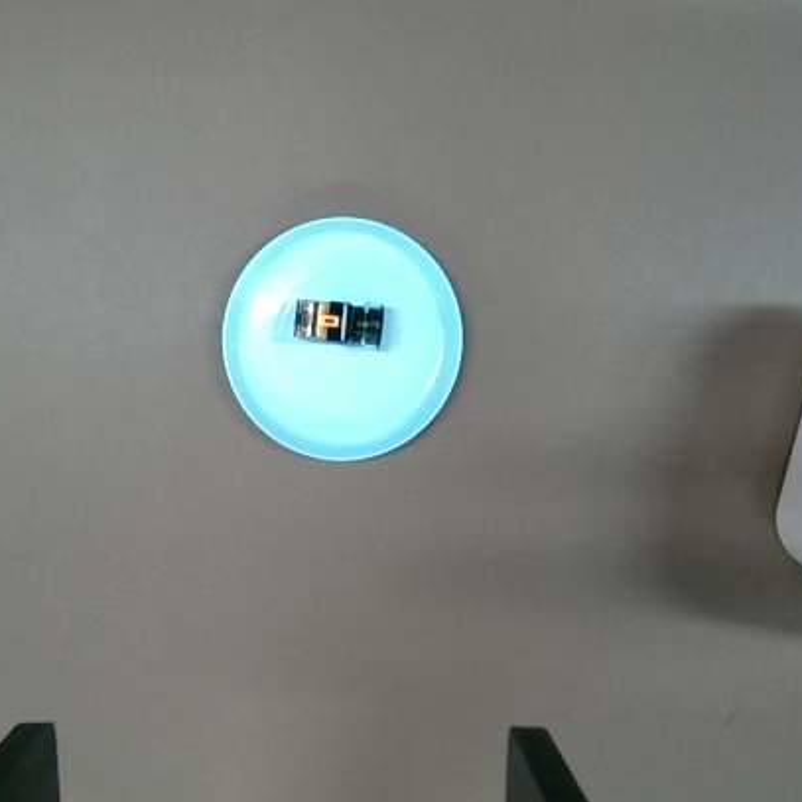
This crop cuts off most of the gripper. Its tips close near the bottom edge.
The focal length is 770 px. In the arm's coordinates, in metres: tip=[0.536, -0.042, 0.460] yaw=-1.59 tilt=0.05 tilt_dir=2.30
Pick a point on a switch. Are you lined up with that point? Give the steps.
Switch: at (343, 324)
Going straight down, the gripper lands at: (341, 484)
Gap right in the picture: about 0.006 m
Gap up in the picture: about 0.127 m
Picture right, in the arm's axes = (cos(yaw), sin(yaw)) = (cos(-1.59), sin(-1.59)) = (-0.019, -1.000)
Picture up, in the arm's axes = (-sin(yaw), cos(yaw)) = (1.000, -0.019)
Move = gap right * picture right + gap up * picture up = 0.006 * (-0.019, -1.000) + 0.127 * (1.000, -0.019) = (0.127, -0.008) m
New position = tip + move = (0.536, -0.042) + (0.127, -0.008) = (0.663, -0.050) m
Distance to move = sqrt(0.127^2 + (-0.008)^2) = 0.127 m
Lined up (within 0.02 m)? 0.127 >= 0.02, so no
